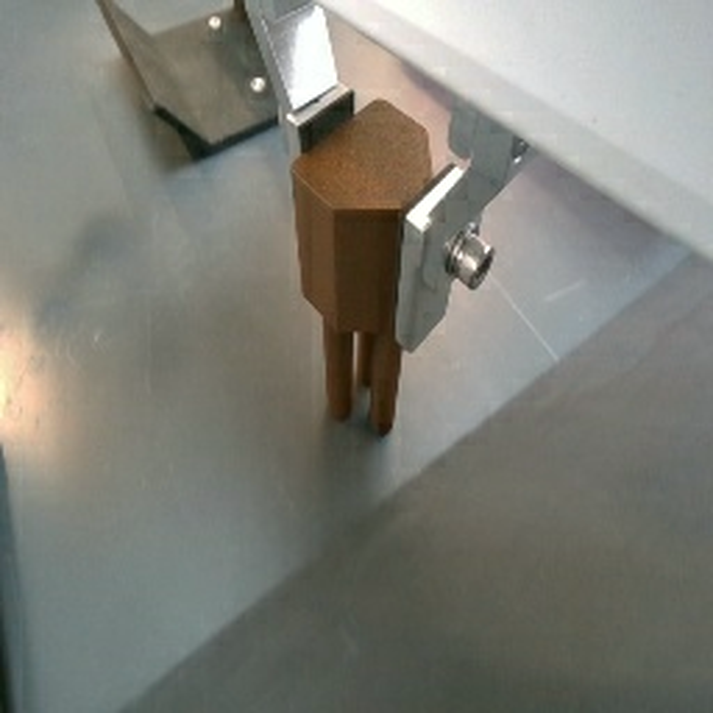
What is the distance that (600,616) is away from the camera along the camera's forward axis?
0.318 ft

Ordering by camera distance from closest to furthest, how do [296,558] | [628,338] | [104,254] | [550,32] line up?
[550,32]
[296,558]
[628,338]
[104,254]

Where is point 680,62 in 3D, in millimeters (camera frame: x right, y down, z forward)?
(45, -30, 58)

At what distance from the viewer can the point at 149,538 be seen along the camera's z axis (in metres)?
0.18

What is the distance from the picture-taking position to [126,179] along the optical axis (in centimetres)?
27.2

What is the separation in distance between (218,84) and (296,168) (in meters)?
0.23

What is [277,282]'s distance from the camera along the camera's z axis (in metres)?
0.24

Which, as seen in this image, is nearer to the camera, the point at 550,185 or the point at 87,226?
the point at 87,226

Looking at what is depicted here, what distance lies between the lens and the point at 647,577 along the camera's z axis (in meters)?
0.10

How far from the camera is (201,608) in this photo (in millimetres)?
167

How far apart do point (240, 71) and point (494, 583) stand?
1.001ft

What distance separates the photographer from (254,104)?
297 millimetres

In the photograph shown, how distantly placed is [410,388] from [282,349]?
65 mm

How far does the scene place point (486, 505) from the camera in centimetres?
14.8

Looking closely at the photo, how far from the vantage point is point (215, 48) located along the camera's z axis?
326mm

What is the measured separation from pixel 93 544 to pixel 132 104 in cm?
23.6

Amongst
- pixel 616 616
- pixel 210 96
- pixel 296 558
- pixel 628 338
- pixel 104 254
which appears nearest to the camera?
pixel 616 616

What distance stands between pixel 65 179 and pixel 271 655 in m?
0.26

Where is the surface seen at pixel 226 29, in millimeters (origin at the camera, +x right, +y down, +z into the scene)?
(-95, -193, 338)

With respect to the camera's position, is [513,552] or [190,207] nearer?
[513,552]

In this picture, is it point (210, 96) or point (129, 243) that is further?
point (210, 96)

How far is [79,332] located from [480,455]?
200 mm

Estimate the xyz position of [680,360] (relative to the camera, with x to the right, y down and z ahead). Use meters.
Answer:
(0.127, 0.001, 0.164)
